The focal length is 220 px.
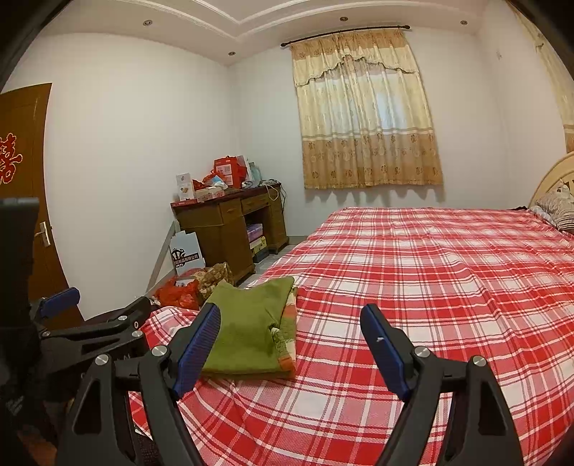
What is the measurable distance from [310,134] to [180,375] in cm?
238.4

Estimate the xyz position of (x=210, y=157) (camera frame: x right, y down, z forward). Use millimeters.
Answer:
(-821, -959, 2098)

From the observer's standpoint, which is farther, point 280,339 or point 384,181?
point 384,181

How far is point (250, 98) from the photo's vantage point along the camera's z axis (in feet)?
7.26

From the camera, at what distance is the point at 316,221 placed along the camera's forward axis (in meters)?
2.43

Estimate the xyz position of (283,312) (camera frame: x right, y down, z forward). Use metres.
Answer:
(-0.008, 0.116, 0.383)

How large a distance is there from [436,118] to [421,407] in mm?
2433

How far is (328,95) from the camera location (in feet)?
6.12

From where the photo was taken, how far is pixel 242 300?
1.496 feet

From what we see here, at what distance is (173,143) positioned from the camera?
1.64 meters

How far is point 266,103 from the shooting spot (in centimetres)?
217.7

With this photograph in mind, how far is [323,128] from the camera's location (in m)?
2.02

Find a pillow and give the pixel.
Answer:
[560, 212]

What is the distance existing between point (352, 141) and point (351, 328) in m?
2.05

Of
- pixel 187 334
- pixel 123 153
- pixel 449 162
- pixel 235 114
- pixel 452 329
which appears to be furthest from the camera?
pixel 235 114

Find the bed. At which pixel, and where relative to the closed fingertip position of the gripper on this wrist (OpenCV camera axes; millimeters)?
(431, 272), offset (380, 31, 368)

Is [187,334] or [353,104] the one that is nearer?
[187,334]

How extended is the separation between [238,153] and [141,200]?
1.43 meters

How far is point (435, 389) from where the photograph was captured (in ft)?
0.18
